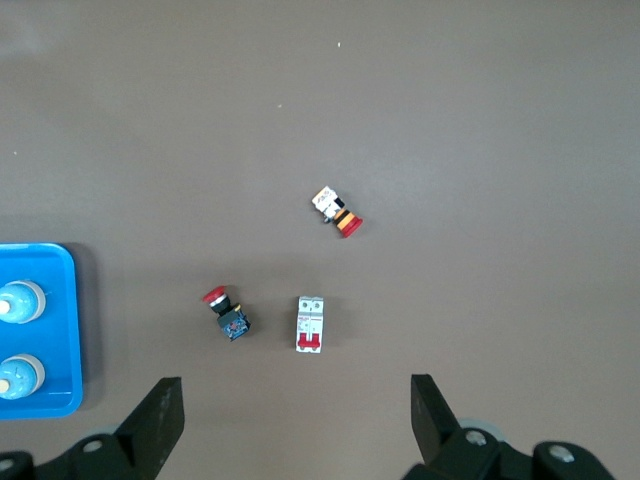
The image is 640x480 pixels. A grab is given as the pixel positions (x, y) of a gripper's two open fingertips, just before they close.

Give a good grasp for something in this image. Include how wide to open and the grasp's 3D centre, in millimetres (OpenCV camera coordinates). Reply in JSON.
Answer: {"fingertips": [[290, 322], [328, 325]], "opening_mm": 55, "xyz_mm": [-19, 119, 564]}

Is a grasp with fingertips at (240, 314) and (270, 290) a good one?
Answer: No

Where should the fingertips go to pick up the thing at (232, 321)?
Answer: [[214, 319], [246, 299]]

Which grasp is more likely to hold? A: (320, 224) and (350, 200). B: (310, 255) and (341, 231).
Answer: A

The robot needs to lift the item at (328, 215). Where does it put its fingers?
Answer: [[323, 224], [348, 199]]

